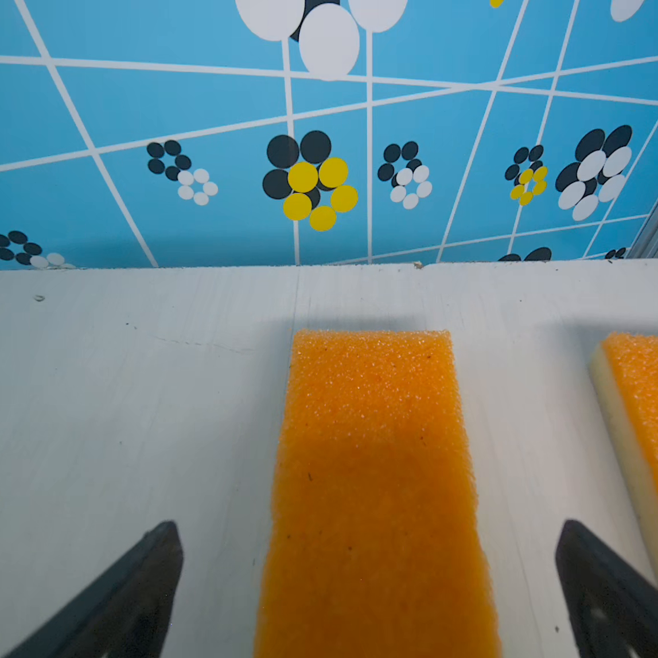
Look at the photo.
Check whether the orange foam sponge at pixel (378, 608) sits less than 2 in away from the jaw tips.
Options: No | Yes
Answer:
Yes
